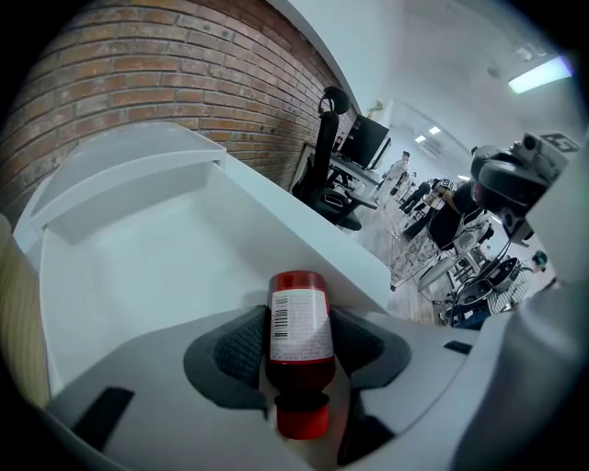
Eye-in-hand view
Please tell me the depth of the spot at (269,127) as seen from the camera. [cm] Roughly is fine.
approx. 78 cm
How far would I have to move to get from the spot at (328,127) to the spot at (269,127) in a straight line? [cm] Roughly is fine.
approx. 40 cm
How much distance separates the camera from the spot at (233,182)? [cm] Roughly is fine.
approx. 12 cm
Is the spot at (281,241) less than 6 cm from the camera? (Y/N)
N
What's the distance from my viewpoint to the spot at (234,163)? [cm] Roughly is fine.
approx. 32 cm
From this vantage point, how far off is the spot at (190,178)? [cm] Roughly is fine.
approx. 12 cm
